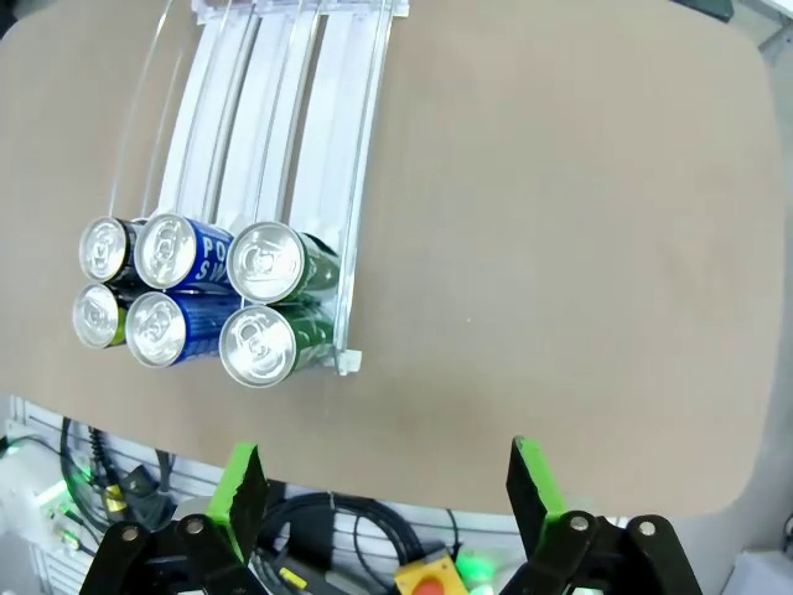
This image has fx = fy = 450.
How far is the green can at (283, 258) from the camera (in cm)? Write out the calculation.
Real span ≈ 4.8 cm
Edges: (283, 224), (283, 303)
Apparent span = 303 - 224 = 79 px
Distance = focal length * real span / apparent span = 450 * 4.8 / 79 = 27.3 cm
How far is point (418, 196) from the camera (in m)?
0.403
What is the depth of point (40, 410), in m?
0.589
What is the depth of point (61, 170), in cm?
43.2
